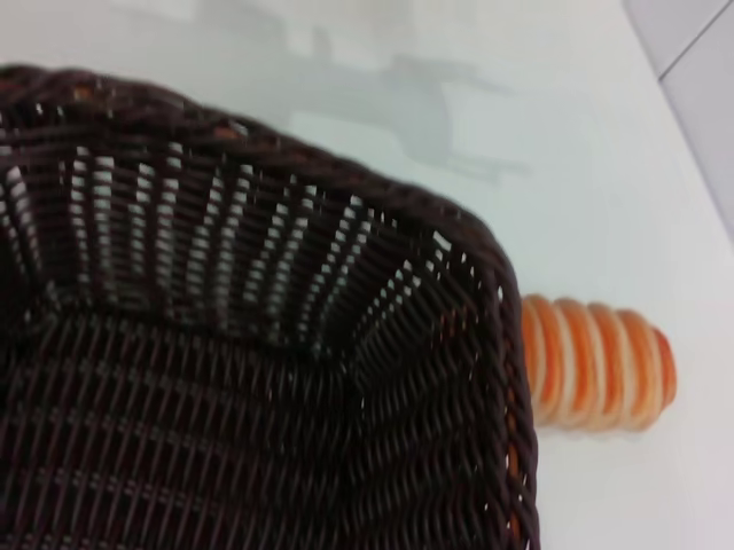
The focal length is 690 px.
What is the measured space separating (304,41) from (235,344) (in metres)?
0.214

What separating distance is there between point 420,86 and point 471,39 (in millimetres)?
79

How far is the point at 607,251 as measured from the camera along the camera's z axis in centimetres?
42.4

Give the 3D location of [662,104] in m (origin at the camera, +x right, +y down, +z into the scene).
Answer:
(0.226, -0.136, 0.552)

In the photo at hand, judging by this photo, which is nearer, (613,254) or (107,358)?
(107,358)

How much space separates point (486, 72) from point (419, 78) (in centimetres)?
5.9

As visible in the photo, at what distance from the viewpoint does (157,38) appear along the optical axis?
1.271 feet

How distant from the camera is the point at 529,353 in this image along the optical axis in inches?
11.96

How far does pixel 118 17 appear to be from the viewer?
0.386 m

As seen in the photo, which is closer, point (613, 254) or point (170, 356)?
point (170, 356)

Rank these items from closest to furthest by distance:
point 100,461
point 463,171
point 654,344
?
point 100,461 → point 654,344 → point 463,171

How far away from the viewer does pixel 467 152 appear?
0.427 metres

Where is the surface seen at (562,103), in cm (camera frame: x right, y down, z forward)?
(13.3, -12.3, 49.5)

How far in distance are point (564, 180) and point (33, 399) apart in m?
0.329

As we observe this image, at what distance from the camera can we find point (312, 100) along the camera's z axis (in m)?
0.404

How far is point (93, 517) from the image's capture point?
9.81 inches

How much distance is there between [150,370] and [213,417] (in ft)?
0.105

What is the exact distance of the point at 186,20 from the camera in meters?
0.403

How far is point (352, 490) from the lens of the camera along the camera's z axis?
11.22 inches

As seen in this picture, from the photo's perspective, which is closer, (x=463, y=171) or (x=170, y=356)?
(x=170, y=356)

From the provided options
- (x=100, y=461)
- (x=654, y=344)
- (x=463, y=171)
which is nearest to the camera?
(x=100, y=461)

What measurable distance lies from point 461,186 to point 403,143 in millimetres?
43

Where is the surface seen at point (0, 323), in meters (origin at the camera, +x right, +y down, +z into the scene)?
(-0.142, 0.018, 0.265)
